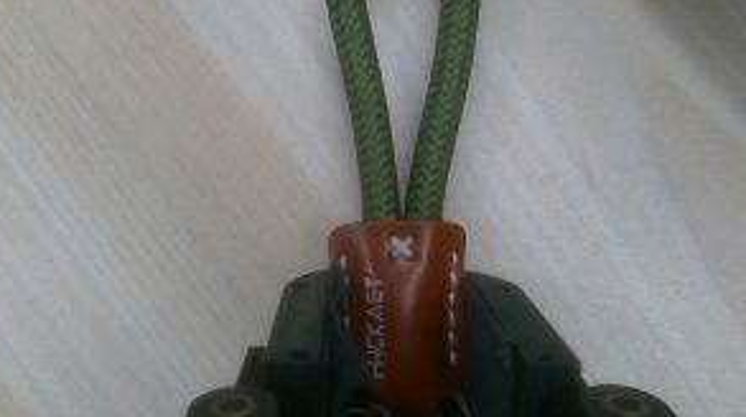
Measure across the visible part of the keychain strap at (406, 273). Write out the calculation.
Physical span: about 2.0 cm
Endpoints: (337, 273), (462, 273)
Span in the image = 462 - 337 = 125 px
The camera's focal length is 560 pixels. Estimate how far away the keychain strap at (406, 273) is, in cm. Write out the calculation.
Distance = focal length * physical span / span in the image = 560 * 2.0 / 125 = 9.0 cm
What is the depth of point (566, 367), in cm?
7.0
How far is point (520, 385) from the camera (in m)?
0.07
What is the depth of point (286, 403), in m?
0.07
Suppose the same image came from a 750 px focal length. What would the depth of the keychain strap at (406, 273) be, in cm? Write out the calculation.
Distance = focal length * physical span / span in the image = 750 * 2.0 / 125 = 12.0 cm
